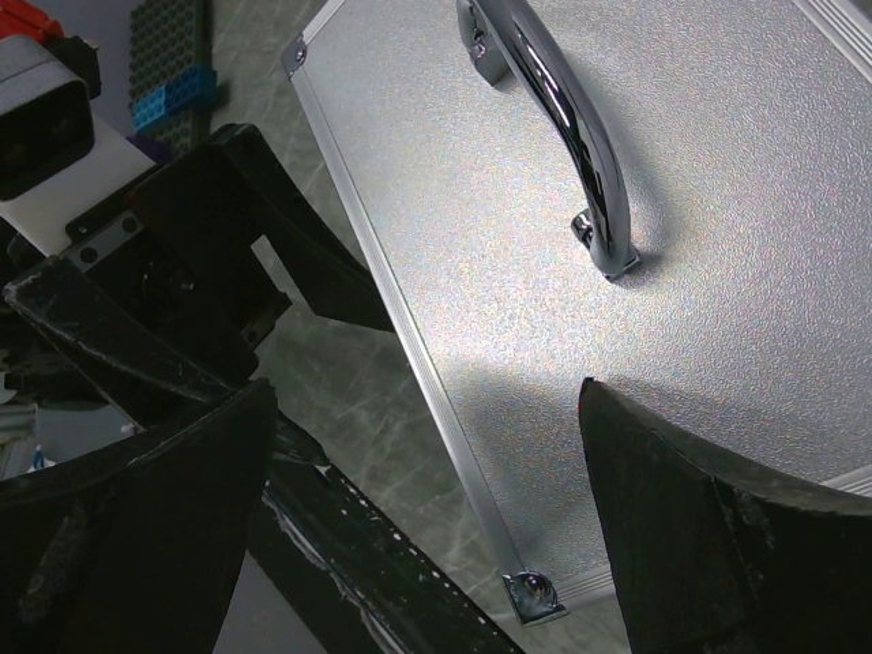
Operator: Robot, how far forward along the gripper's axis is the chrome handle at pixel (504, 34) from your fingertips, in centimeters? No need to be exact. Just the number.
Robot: 6
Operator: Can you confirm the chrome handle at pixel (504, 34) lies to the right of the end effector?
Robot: Yes.
